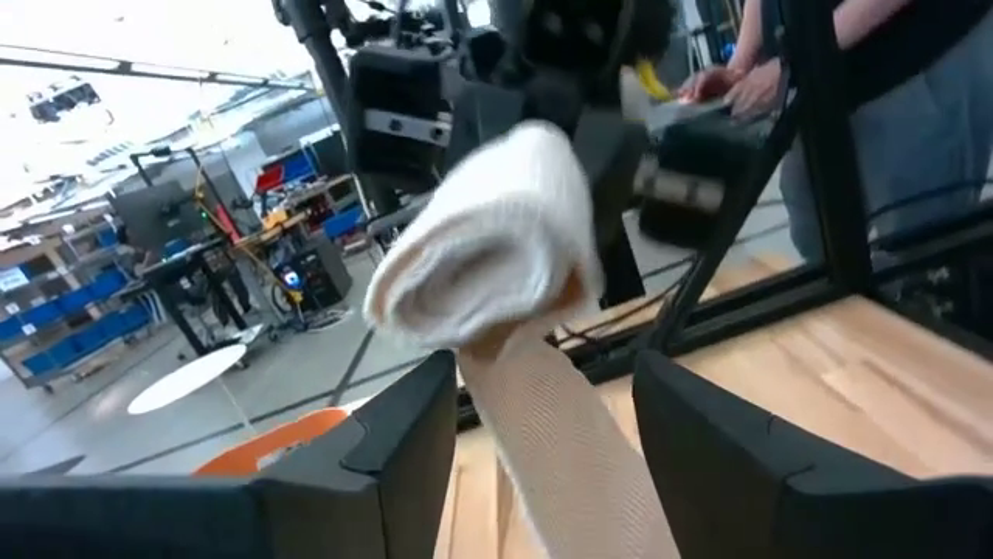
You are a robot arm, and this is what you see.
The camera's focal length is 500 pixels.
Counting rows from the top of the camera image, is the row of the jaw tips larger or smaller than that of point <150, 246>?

The row number is larger for the jaw tips.

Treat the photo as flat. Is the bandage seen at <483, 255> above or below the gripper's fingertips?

The bandage seen at <483, 255> appears above the gripper's fingertips in the photo.

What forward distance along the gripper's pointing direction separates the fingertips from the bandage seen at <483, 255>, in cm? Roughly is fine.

The bandage seen at <483, 255> is 1 centimeter ahead.

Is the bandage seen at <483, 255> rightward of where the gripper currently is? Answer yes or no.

no

